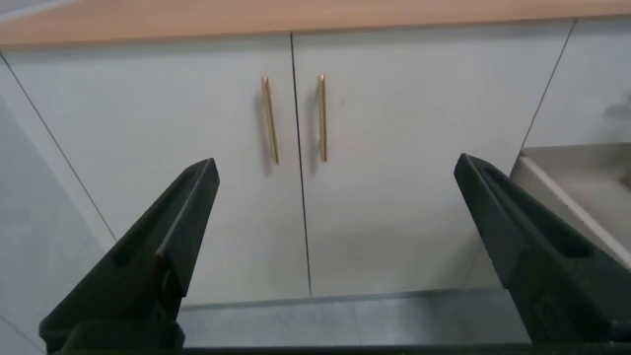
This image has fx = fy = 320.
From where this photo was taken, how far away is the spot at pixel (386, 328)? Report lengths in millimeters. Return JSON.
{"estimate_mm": 842}
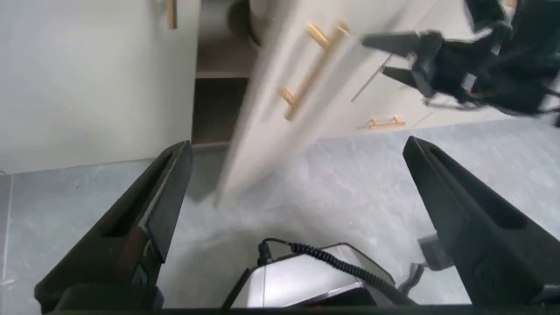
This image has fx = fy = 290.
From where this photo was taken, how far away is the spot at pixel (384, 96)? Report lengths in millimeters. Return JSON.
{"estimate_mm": 762}
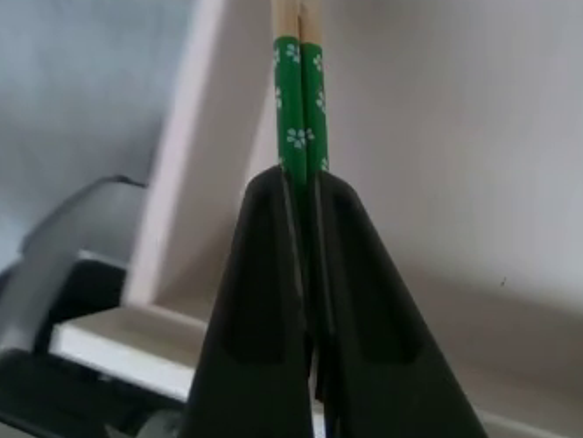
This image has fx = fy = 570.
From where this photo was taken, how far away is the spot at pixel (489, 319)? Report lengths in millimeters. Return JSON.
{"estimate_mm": 456}
